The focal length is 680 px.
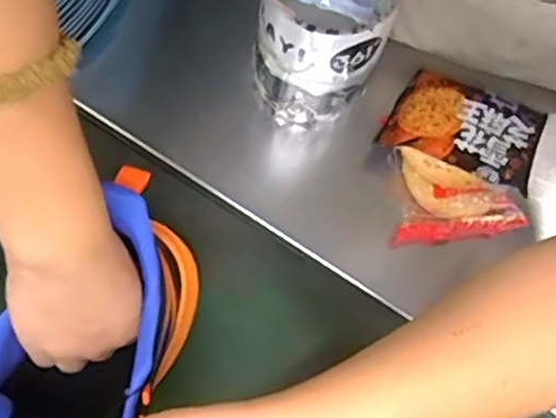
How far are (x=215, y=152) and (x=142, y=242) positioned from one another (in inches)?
9.70

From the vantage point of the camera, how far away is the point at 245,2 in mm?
592

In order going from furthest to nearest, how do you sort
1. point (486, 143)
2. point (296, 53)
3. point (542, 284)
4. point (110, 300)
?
point (486, 143) → point (296, 53) → point (110, 300) → point (542, 284)

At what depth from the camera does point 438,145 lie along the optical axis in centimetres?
44.5

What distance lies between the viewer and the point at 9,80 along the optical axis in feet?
0.839

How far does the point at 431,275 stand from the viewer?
618 millimetres

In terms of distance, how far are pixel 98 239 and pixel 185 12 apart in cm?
30.8

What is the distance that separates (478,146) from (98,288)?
0.258 metres

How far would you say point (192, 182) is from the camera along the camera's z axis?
47.3cm

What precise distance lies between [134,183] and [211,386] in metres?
0.152

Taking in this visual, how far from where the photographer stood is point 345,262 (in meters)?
0.633

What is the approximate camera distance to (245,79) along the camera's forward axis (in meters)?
0.605

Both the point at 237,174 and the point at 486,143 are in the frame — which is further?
the point at 237,174

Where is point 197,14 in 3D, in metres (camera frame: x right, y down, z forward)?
(-0.069, -0.166, 0.579)

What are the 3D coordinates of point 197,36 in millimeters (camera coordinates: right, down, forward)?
(-69, -149, 583)

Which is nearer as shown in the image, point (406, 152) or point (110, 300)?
point (110, 300)

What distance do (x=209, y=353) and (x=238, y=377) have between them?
0.025m

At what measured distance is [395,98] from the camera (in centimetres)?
51.1

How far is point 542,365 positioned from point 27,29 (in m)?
0.237

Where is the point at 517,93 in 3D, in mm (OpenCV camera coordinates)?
(172, -83, 495)

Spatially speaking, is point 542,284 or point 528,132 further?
point 528,132

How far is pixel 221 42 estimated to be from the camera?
0.592 m

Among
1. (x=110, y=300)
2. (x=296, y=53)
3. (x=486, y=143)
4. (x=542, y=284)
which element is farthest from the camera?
(x=486, y=143)
